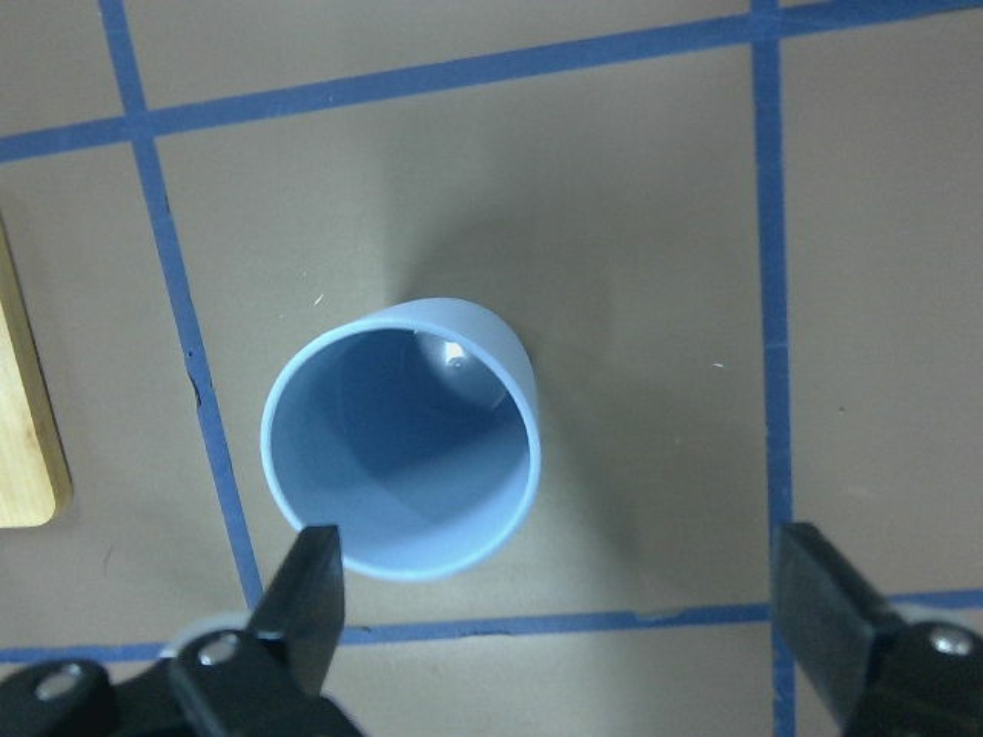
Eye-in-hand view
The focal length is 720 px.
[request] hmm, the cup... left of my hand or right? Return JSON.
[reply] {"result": "left"}
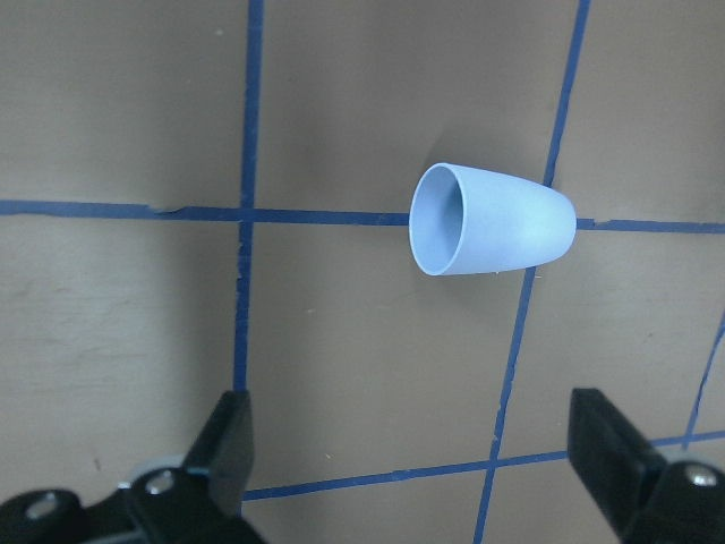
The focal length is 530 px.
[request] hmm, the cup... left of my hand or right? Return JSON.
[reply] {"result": "right"}
